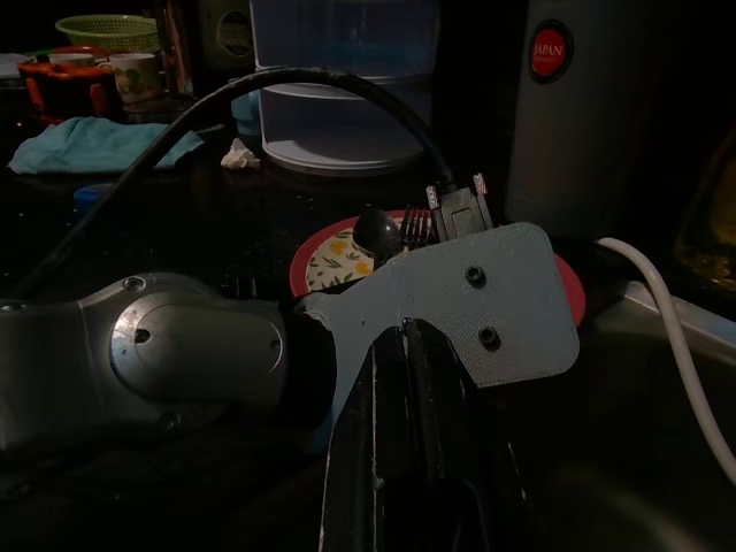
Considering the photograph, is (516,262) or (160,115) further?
(160,115)

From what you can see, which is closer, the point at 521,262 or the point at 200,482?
the point at 521,262

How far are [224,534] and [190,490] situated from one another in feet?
0.090

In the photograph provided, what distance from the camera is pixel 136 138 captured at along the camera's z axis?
0.573 meters

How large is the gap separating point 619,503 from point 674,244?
228mm

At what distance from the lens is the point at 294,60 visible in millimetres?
532

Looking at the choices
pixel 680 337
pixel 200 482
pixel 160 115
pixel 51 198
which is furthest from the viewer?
pixel 160 115

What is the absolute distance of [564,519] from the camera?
1.295 ft

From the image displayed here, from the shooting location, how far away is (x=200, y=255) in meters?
0.389

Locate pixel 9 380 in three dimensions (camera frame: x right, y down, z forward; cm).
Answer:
(-10.7, 3.4, 13.9)

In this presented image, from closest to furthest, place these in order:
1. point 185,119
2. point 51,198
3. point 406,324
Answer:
point 406,324 → point 185,119 → point 51,198

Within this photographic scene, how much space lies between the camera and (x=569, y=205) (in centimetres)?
39.4

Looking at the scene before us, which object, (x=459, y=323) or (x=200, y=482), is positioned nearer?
(x=459, y=323)

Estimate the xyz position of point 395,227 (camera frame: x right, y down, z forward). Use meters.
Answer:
(0.022, -0.033, 0.390)

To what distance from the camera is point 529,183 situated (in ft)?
1.345

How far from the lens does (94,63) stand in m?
0.688

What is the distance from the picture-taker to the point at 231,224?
17.30 inches

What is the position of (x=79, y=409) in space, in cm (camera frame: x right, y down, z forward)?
(-9.3, 4.6, 14.8)

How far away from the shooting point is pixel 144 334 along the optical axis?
0.155m

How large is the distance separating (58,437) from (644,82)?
1.342 feet

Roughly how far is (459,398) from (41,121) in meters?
0.779

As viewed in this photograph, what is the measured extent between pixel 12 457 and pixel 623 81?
40.8 cm

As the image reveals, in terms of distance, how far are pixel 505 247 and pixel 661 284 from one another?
29.2 cm
